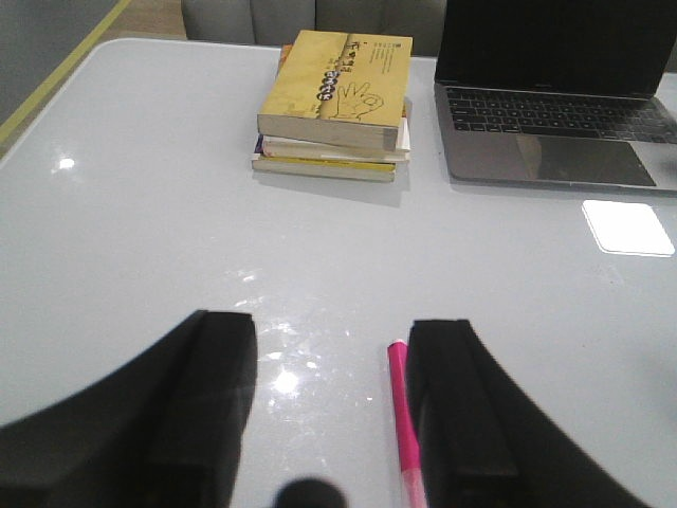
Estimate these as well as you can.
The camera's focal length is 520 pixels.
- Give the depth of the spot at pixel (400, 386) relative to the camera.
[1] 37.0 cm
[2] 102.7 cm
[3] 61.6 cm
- 1
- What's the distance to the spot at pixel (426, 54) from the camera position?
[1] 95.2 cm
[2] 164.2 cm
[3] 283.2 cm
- 1
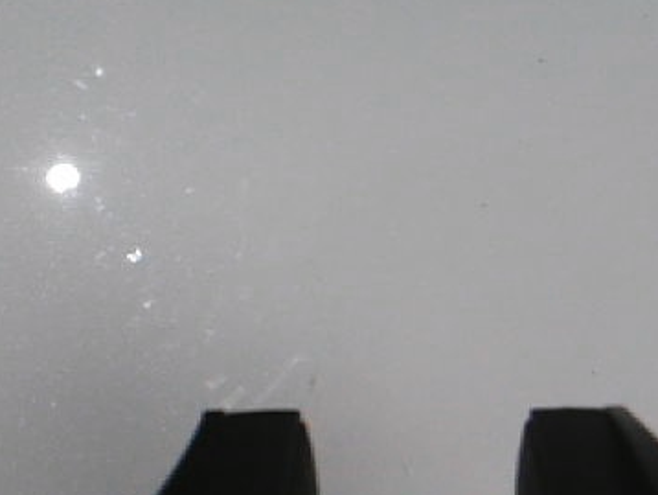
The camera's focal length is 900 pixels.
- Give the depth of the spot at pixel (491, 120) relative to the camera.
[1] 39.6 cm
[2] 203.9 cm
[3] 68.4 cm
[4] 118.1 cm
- 1
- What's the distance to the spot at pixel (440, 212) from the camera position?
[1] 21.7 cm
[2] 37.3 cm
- 2
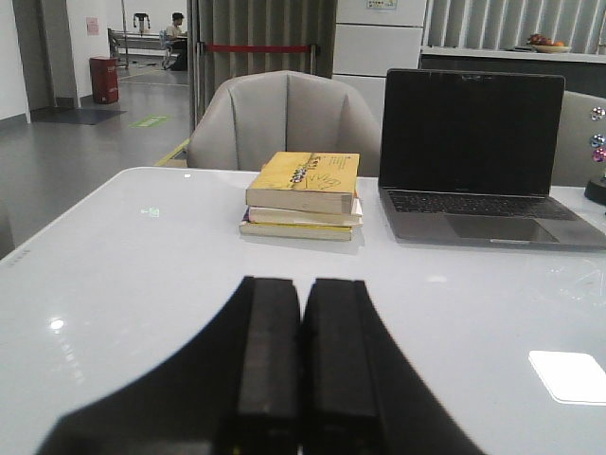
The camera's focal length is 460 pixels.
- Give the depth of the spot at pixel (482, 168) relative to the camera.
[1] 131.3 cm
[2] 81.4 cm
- 2
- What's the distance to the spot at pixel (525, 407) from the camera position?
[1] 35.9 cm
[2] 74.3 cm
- 1
